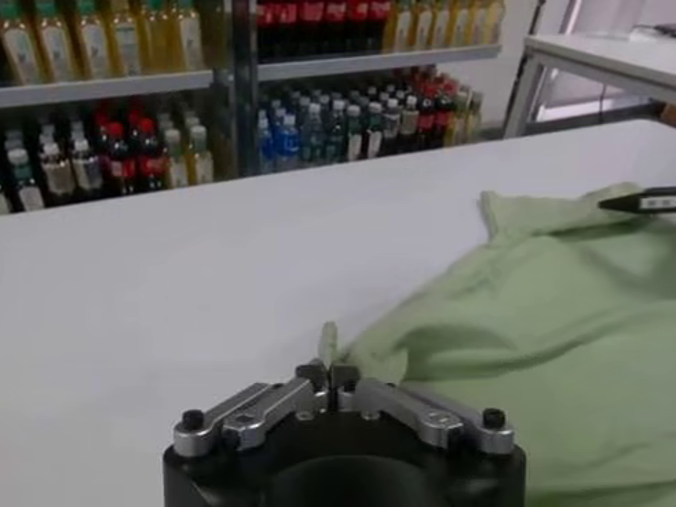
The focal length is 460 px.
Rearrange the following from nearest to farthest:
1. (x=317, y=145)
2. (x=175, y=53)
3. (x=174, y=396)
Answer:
(x=174, y=396), (x=175, y=53), (x=317, y=145)

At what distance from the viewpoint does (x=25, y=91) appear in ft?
2.99

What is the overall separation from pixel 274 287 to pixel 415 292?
0.12 metres

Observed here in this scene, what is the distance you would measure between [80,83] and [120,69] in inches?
3.80

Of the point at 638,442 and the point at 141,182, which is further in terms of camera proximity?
the point at 141,182

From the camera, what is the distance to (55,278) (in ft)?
1.17

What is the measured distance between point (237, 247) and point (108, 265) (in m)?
0.11

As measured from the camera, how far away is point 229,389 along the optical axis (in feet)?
0.96

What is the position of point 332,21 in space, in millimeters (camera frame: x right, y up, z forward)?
(-17, 621, 1226)

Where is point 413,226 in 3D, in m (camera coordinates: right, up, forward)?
(0.076, 0.027, 0.473)

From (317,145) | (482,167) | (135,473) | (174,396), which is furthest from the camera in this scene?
(317,145)

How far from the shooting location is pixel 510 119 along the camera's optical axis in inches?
60.18

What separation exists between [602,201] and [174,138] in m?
0.99

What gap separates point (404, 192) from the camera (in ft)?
1.74

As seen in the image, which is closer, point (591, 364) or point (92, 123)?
point (591, 364)

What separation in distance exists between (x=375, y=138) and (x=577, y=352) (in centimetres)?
120.4

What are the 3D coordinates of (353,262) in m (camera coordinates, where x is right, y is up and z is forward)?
(0.013, -0.008, 0.414)

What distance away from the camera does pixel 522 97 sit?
4.828 feet

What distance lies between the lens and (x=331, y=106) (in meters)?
1.38

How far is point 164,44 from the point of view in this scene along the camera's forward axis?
3.416 ft

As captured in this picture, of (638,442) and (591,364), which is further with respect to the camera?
(591,364)

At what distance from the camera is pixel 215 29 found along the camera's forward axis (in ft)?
3.40

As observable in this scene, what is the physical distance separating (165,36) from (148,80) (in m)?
0.11
